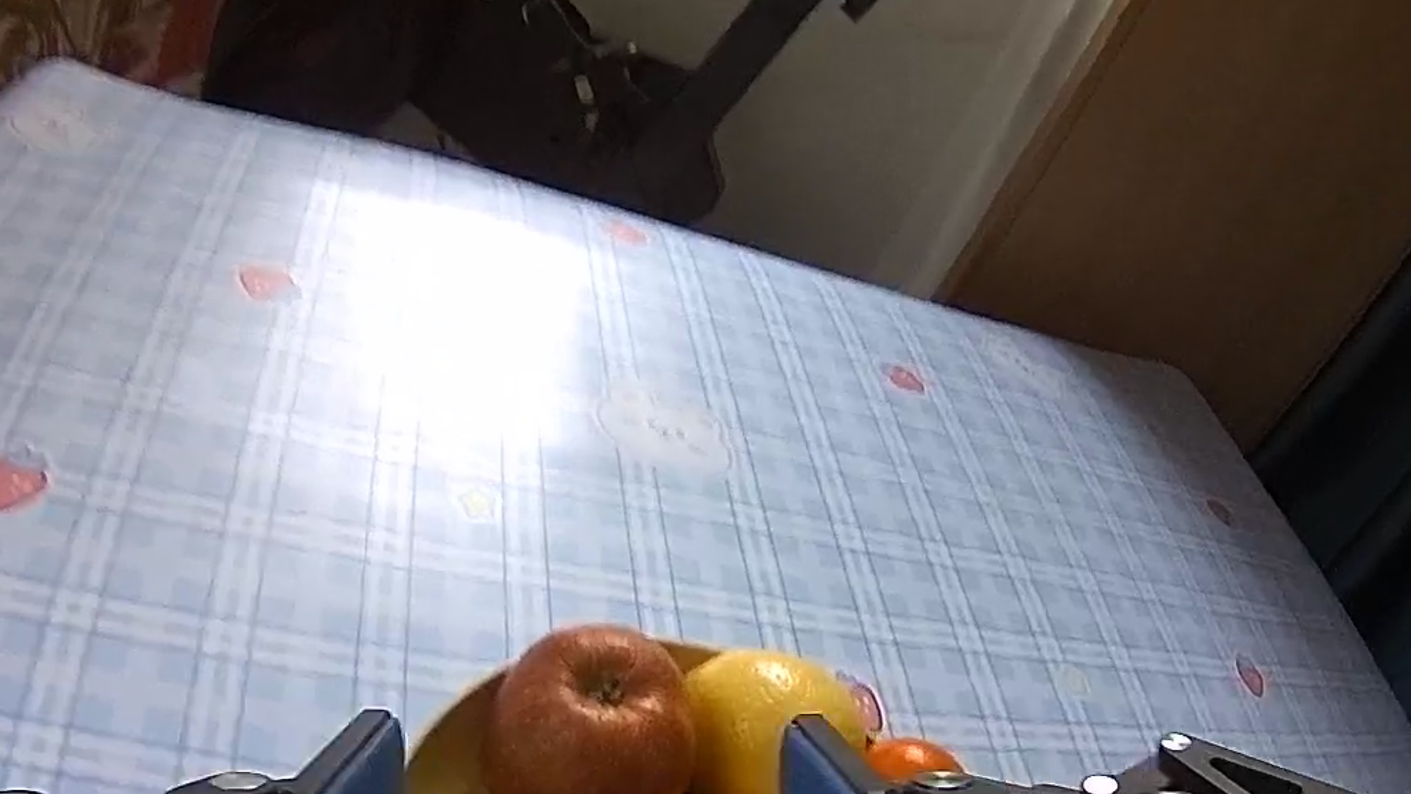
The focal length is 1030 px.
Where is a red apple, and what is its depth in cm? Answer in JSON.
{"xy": [589, 735], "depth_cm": 25.2}
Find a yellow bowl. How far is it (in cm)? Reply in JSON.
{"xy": [443, 760], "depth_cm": 26.6}
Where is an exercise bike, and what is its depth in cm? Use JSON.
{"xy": [343, 19], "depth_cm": 110.8}
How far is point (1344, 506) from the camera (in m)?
0.656
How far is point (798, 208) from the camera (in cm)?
135.8
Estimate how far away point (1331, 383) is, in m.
0.668
